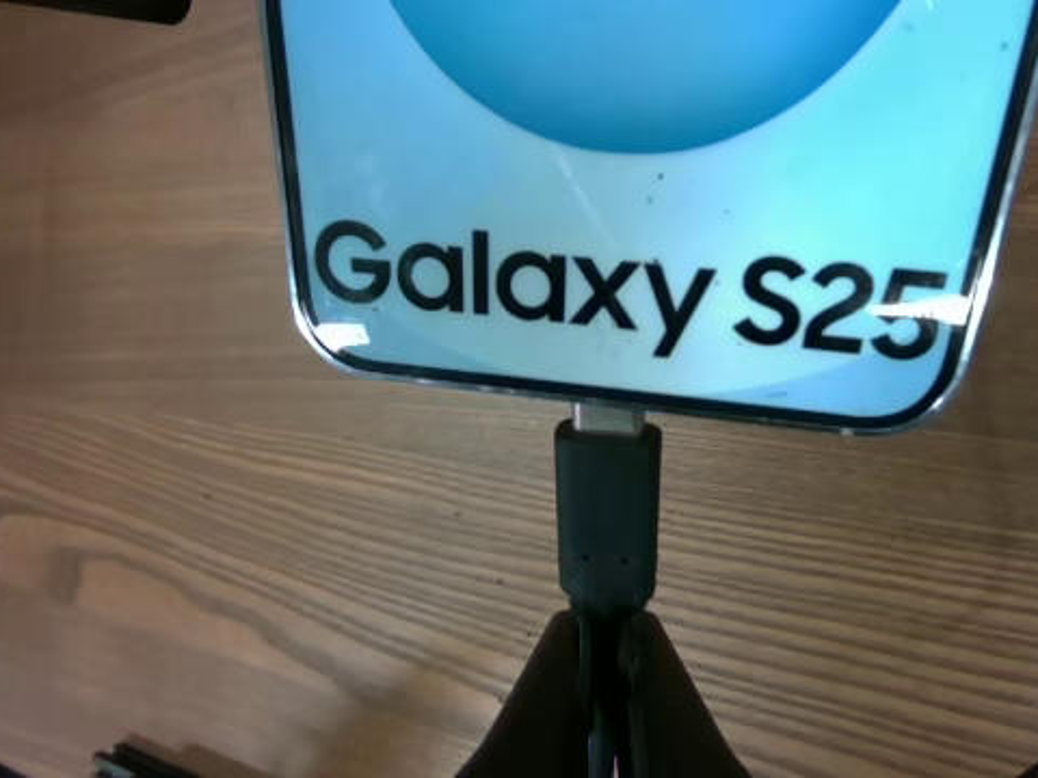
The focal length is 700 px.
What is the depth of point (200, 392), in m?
0.471
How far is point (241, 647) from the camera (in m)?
0.443
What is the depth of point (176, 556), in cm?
47.3
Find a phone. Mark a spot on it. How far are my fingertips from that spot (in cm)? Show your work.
Where the fingertips would meet: pixel (605, 644), depth ≈ 9.5 cm
Phone: pixel (645, 202), depth ≈ 6.7 cm
Ahead = object depth - fingertip depth = 6.7 - 9.5 = -2.8 cm
Right of the fingertips ≈ 0.4 cm
Down from the fingertips ≈ -5.2 cm
Distance = √(ahead² + right² + down²) = √((-2.8)² + 0.4² + (-5.2)²) = 5.9 cm
